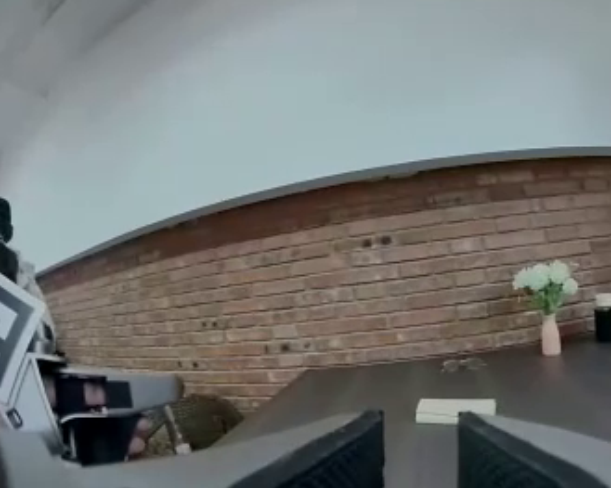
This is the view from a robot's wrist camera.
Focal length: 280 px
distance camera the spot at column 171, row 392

Around 0.224m.

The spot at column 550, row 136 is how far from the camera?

Estimated at 0.626m.

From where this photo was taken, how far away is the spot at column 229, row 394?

Around 1.200m.

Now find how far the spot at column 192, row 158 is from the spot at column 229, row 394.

Roughly 0.991m.

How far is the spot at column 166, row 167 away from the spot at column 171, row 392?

Roughly 1.236m in a straight line.

